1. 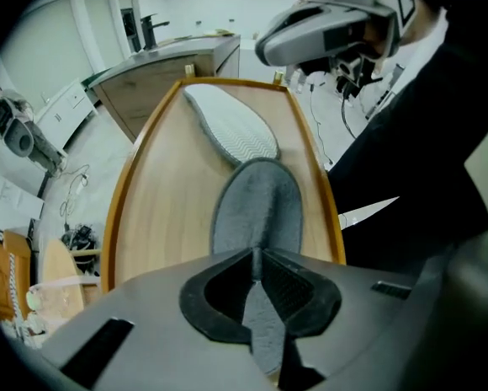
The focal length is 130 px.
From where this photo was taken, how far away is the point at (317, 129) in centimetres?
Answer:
124.5 cm
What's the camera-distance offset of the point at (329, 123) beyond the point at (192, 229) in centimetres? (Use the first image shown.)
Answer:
117.1 cm
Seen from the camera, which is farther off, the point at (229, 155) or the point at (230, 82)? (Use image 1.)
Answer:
The point at (230, 82)
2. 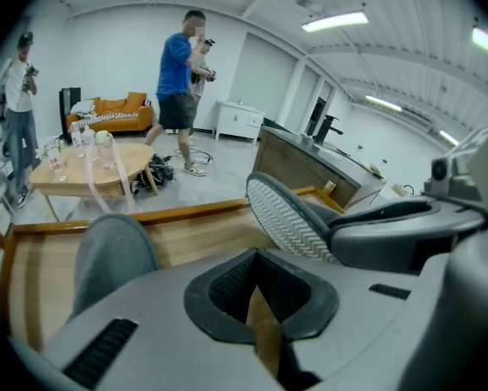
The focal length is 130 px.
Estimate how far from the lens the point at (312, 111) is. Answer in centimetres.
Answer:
320.3 cm
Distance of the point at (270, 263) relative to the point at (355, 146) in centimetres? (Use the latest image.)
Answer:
550.4 cm
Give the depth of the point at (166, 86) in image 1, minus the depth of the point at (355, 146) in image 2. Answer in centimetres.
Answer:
-315.1 cm
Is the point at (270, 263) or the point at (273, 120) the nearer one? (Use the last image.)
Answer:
The point at (270, 263)
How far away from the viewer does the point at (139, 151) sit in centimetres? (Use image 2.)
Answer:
66.9 cm
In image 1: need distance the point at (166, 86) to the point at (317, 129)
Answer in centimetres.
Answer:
153.2 cm
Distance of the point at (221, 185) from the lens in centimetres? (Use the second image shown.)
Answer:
137.9 cm
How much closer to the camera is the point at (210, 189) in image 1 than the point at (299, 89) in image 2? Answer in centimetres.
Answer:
257.3 cm
